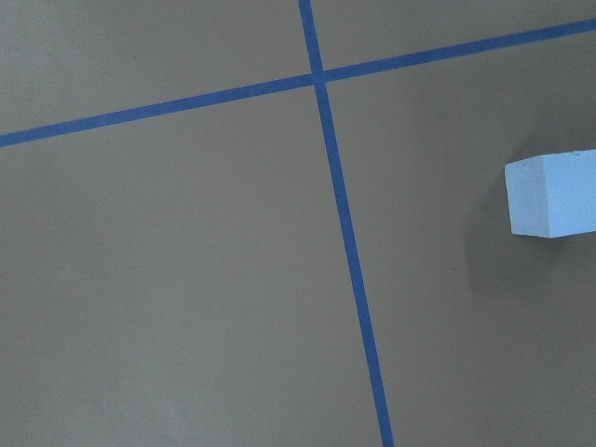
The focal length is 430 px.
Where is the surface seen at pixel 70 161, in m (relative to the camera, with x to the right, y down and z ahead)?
(-0.197, -0.055, 0.373)

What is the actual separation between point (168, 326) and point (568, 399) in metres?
0.358

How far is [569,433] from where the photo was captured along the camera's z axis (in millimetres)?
380

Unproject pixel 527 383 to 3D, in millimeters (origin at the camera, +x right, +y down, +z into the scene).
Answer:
(202, 139, 379)

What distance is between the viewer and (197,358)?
0.380 meters

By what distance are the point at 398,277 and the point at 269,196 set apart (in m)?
0.132

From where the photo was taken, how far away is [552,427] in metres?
0.380

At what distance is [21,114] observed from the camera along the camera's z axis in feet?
1.219

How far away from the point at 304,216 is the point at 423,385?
181 mm

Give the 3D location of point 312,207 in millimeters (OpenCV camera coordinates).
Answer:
(12, -16, 373)

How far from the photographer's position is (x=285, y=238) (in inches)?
14.75

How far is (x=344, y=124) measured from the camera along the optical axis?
370mm

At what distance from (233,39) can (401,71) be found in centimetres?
14.6

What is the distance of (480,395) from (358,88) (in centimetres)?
28.8

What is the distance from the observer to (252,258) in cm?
37.6

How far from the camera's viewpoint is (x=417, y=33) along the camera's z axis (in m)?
0.367

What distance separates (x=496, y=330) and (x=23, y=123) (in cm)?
44.8

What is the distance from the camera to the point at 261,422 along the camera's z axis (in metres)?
0.382
